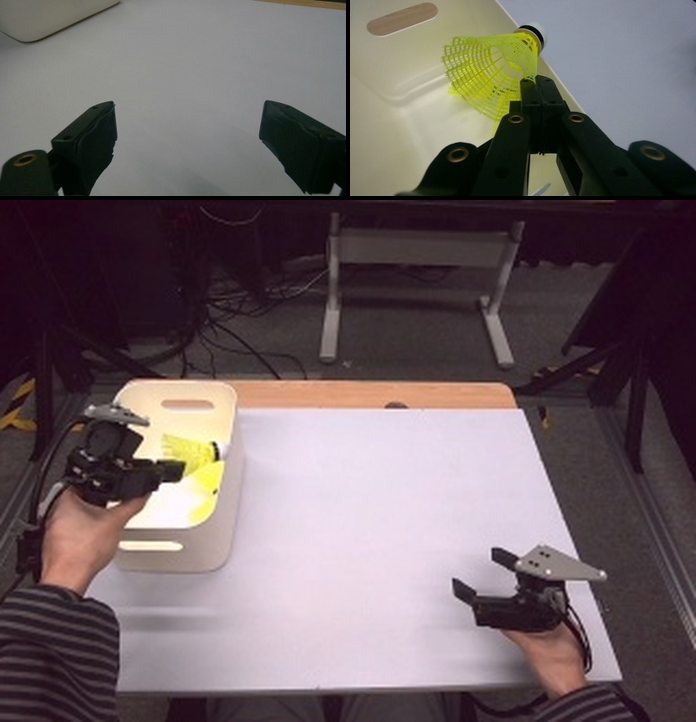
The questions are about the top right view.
Comparing how far point (504, 155) and point (442, 118) are from the camera, the nearer is point (504, 155).
In camera coordinates, point (435, 11) has a depth of 23.7cm.
Of point (677, 135) and point (427, 156), the lower depth value goes to point (427, 156).
Measured in 3D, the distance from point (447, 114) to point (442, 118) is 0.9cm.
From the lens, point (688, 119) is about 31.6cm away.
From the viewpoint of this photo, point (447, 114) is 27.6cm away.
